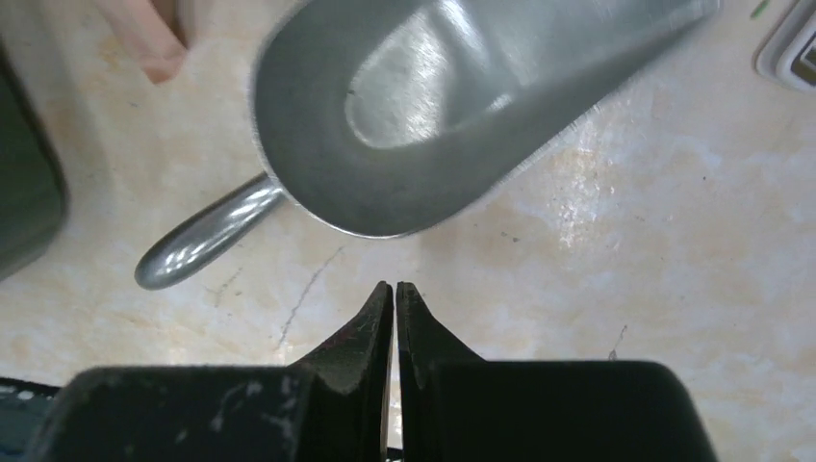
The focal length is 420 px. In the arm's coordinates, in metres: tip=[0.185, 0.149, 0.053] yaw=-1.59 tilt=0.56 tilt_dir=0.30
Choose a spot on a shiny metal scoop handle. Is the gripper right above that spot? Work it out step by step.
Shiny metal scoop handle: at (202, 238)
Spot straight below the gripper: (417, 247)
Error right in the picture ≈ -0.080 m
Error up in the picture ≈ 0.012 m
Picture right, in the arm's axes = (cos(yaw), sin(yaw)) = (cos(-1.59), sin(-1.59)) = (-0.019, -1.000)
Picture up, in the arm's axes = (-sin(yaw), cos(yaw)) = (1.000, -0.019)
Move = error right × picture right + error up × picture up = -0.080 × (-0.019, -1.000) + 0.012 × (1.000, -0.019) = (0.014, 0.080) m
Goal = tip + move = (0.185, 0.149) + (0.014, 0.080) = (0.199, 0.229) m
Length of the move = √(0.014² + 0.080²) = 0.081 m
Lined up (within 0.02 m)? 0.081 ≥ 0.02, so no
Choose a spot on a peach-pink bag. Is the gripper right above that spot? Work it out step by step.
Peach-pink bag: at (145, 26)
Spot straight below the gripper: (417, 247)
Error right in the picture ≈ -0.102 m
Error up in the picture ≈ 0.091 m
Picture right, in the arm's axes = (cos(yaw), sin(yaw)) = (cos(-1.59), sin(-1.59)) = (-0.019, -1.000)
Picture up, in the arm's axes = (-sin(yaw), cos(yaw)) = (1.000, -0.019)
Move = error right × picture right + error up × picture up = -0.102 × (-0.019, -1.000) + 0.091 × (1.000, -0.019) = (0.093, 0.100) m
Goal = tip + move = (0.185, 0.149) + (0.093, 0.100) = (0.278, 0.249) m
Length of the move = √(0.093² + 0.100²) = 0.137 m
Lined up (within 0.02 m)? 0.137 ≥ 0.02, so no
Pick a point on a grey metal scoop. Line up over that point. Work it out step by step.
Grey metal scoop: at (415, 91)
Spot straight below the gripper: (417, 247)
Error right in the picture ≈ 0.000 m
Error up in the picture ≈ 0.068 m
Picture right, in the arm's axes = (cos(yaw), sin(yaw)) = (cos(-1.59), sin(-1.59)) = (-0.019, -1.000)
Picture up, in the arm's axes = (-sin(yaw), cos(yaw)) = (1.000, -0.019)
Move = error right × picture right + error up × picture up = 0.000 × (-0.019, -1.000) + 0.068 × (1.000, -0.019) = (0.068, -0.001) m
Goal = tip + move = (0.185, 0.149) + (0.068, -0.001) = (0.253, 0.148) m
Length of the move = √(0.068² + (-0.001)²) = 0.068 m
Lined up already (within 0.02 m)? 0.068 ≥ 0.02, so no
